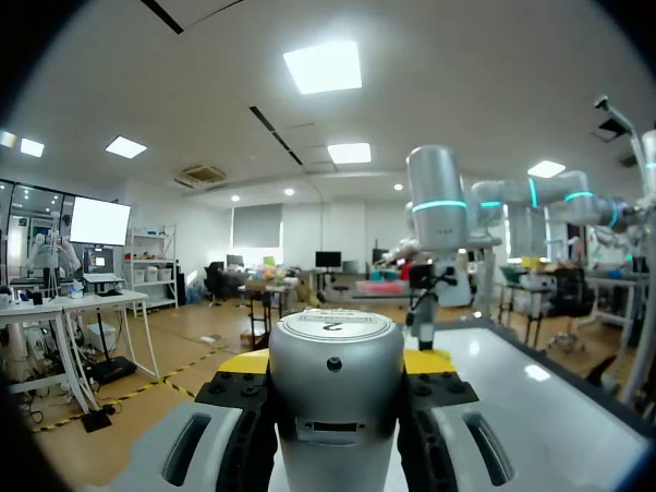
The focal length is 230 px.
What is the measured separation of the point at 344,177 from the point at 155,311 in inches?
174.95

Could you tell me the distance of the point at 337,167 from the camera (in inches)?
155.27

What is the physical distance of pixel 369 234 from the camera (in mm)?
4895

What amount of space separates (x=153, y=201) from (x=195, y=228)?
140.3 centimetres

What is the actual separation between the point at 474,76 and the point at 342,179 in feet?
10.07

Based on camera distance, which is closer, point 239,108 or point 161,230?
point 239,108

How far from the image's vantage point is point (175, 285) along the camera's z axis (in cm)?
403.0

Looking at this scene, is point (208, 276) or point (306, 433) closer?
point (306, 433)

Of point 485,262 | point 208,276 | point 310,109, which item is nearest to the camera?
point 485,262

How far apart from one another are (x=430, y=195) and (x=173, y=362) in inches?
99.11

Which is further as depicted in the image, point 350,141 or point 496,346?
point 350,141

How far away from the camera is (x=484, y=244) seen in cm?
182.9

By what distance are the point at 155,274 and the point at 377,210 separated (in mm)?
4806

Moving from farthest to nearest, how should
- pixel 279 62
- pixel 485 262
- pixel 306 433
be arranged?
pixel 485 262
pixel 279 62
pixel 306 433

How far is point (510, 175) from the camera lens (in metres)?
3.38

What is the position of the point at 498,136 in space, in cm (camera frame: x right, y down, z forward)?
(230.1, -152.8, 226.3)

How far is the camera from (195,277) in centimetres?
492.1

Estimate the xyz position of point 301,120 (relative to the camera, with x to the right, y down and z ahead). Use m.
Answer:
(-0.334, -1.496, 2.462)

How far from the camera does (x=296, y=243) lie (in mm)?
5172

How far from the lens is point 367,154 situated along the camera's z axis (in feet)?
10.96

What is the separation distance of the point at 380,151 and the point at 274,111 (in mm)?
1746

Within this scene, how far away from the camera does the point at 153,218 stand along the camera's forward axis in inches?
147.24

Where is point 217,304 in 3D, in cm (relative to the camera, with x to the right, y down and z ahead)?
(-244.7, 127.3, 456.3)
